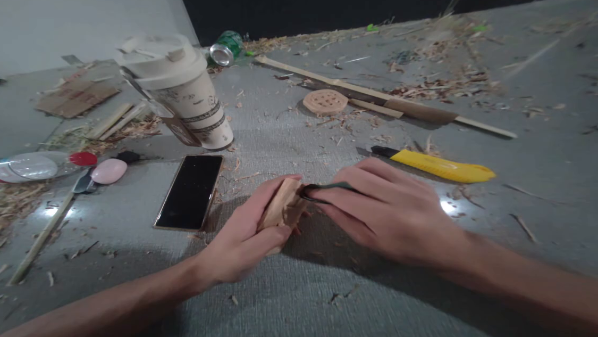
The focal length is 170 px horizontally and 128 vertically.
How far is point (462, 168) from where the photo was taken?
287 millimetres

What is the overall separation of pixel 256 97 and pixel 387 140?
0.30 m

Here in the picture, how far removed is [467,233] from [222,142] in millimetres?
325

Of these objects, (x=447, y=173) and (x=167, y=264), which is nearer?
(x=167, y=264)

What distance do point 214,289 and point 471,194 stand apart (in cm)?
38.2

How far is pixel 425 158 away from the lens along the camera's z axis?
290 millimetres

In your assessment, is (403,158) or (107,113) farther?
(107,113)

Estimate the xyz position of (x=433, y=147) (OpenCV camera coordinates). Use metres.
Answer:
(0.207, -0.043, 0.324)

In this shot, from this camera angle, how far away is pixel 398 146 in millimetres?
326

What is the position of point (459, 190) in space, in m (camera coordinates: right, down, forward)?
(0.218, 0.043, 0.287)

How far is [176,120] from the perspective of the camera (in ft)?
0.64

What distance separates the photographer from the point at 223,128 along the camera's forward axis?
254mm

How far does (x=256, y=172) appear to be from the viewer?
0.897 ft

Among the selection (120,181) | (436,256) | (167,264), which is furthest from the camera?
(120,181)

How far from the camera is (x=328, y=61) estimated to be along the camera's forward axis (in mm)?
478

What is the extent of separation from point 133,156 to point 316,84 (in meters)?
0.44

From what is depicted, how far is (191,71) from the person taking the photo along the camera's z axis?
156 mm

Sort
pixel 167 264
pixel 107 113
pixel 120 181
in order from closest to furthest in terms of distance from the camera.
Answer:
pixel 167 264 < pixel 120 181 < pixel 107 113

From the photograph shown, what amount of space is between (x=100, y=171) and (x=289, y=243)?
354 mm

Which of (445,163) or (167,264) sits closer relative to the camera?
(167,264)

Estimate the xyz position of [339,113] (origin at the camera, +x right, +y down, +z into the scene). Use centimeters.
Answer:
(7.4, -14.1, 36.5)

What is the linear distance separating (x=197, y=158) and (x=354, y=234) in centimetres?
27.1

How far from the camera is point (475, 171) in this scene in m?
0.29
